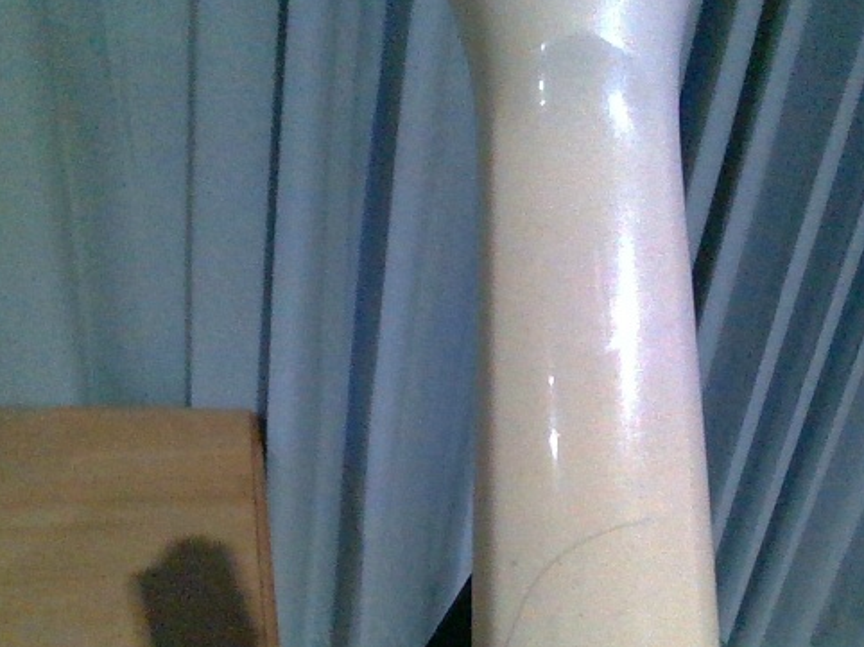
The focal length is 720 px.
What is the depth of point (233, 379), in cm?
77.2
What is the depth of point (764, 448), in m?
1.06
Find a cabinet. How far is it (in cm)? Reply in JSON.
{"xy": [72, 526], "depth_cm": 55.5}
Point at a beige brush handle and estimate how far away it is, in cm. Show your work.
Location: (590, 436)
Edges: (478, 421), (699, 410)
Span in the image = √((699 - 478)² + (421 - 410)²) = 221 px
Real span ≈ 2.3 cm
Distance = focal length × real span / span in the image = 720 × 2.3 / 221 = 7.5 cm
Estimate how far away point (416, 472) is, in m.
0.91
